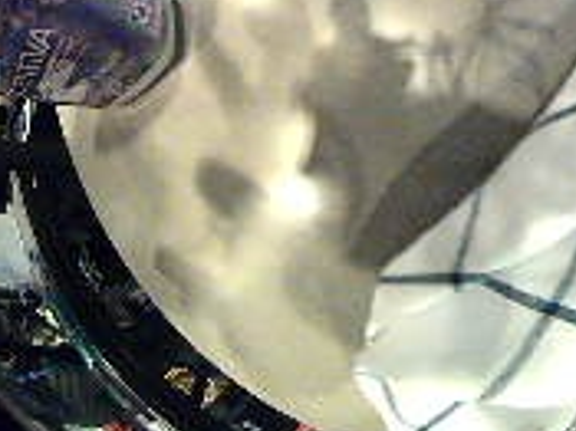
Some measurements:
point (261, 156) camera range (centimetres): 13
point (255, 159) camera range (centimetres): 13
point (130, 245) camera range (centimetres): 21
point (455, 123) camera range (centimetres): 9
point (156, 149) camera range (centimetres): 17
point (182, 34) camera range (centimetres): 13
